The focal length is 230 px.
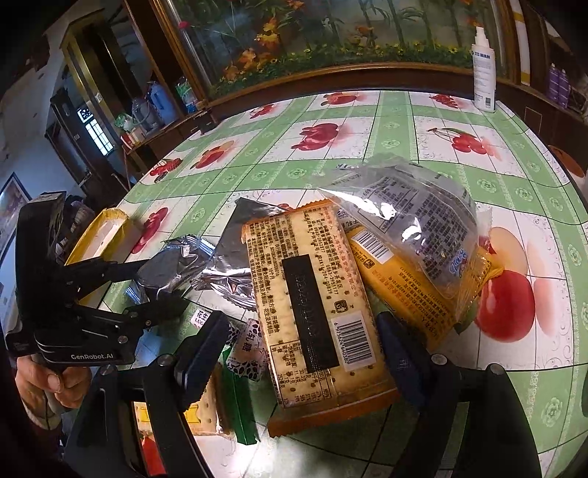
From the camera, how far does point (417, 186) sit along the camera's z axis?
98 mm

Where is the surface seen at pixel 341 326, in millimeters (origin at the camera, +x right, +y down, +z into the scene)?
(19, 34, 101)

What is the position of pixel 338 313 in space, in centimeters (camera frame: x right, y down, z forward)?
(1.8, 2.8, 10.4)

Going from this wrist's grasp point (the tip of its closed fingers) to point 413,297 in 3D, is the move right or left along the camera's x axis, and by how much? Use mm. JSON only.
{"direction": "right", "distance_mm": 58}

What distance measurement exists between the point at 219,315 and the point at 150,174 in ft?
1.72

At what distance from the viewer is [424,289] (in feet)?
0.35

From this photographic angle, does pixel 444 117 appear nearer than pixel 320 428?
No

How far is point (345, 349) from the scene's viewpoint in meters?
0.10

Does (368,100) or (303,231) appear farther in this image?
(368,100)

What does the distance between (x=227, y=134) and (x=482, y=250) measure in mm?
498

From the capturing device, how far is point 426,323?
0.10 meters

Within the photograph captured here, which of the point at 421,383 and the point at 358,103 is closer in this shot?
the point at 421,383

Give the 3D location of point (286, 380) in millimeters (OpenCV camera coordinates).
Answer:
(-6, 58, 92)

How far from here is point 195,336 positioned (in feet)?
0.28

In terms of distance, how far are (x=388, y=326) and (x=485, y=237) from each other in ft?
0.37

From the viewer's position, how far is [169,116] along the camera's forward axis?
123.8cm

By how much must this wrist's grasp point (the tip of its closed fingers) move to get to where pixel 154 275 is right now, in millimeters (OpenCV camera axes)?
(-135, -16, 48)

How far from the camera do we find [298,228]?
0.12 meters

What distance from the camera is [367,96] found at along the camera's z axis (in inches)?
14.07

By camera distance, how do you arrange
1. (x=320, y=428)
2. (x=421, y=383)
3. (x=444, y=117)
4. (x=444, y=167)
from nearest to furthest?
(x=421, y=383), (x=320, y=428), (x=444, y=167), (x=444, y=117)

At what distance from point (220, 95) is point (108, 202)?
3049 millimetres

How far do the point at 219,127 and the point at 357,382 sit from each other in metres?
0.62

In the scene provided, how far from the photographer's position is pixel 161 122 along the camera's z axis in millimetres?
1291

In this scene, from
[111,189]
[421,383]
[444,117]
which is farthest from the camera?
[111,189]

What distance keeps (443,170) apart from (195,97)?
5.113 feet

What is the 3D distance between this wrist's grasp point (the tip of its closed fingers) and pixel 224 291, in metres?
0.06

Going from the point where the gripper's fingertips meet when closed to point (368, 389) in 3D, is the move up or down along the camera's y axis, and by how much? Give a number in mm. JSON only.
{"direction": "down", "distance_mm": 24}
